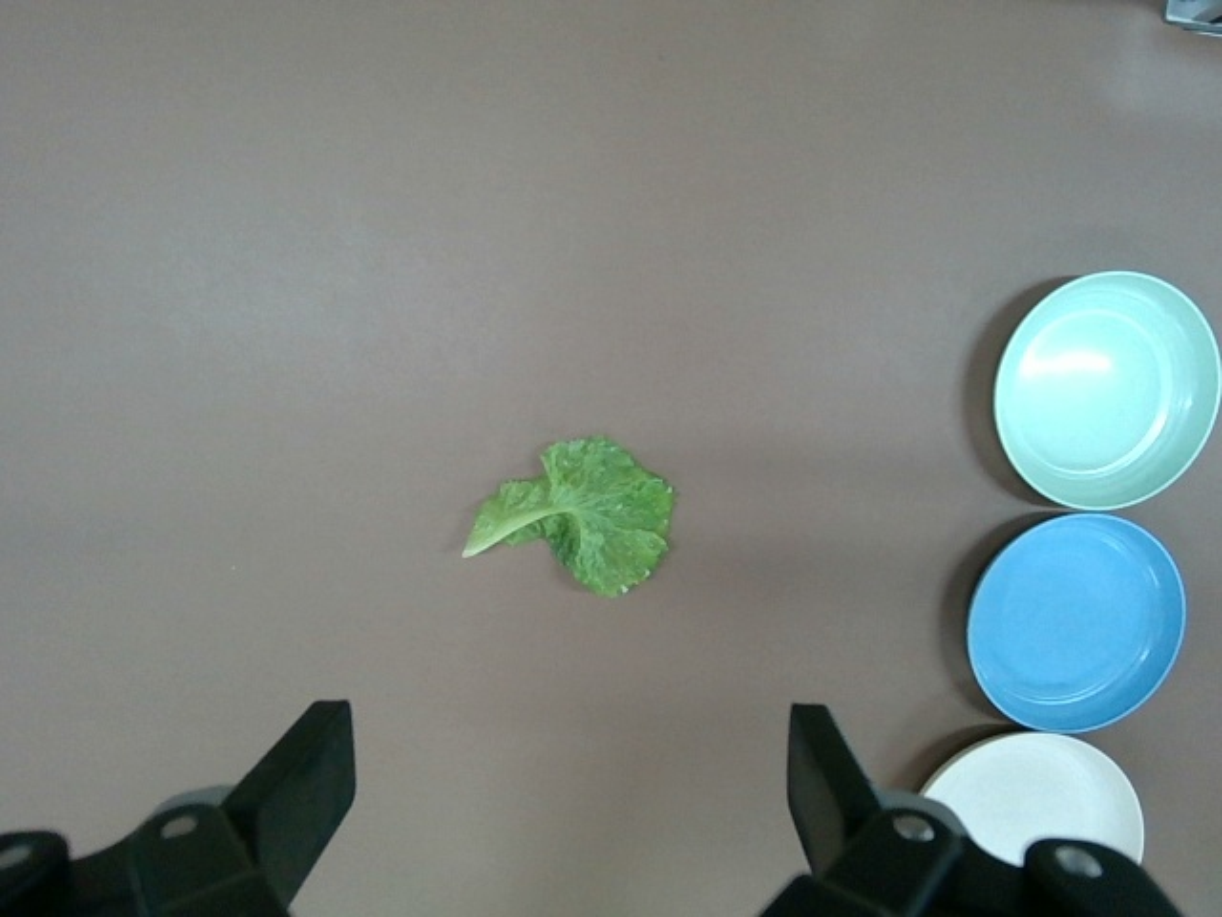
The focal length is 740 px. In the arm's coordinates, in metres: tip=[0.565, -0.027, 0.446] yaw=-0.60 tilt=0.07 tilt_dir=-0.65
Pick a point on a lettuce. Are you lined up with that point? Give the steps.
Lettuce: pixel (596, 505)
Going straight down, the gripper lands at: (564, 494)
Offset right in the image ≈ 0.026 m
Offset up in the image ≈ -0.010 m
Image right, in the arm's axes = (cos(yaw), sin(yaw)) = (cos(-0.60), sin(-0.60)) = (0.825, -0.565)
Image up, in the arm's axes = (-sin(yaw), cos(yaw)) = (0.565, 0.825)
Move = offset right × image right + offset up × image up = 0.026 × (0.825, -0.565) + (-0.010) × (0.565, 0.825) = (0.016, -0.023) m
Goal = tip + move = (0.565, -0.027) + (0.016, -0.023) = (0.581, -0.050) m
Distance to move = √(0.016² + (-0.023)²) = 0.028 m
Lined up (within 0.02 m)? 0.028 ≥ 0.02, so no
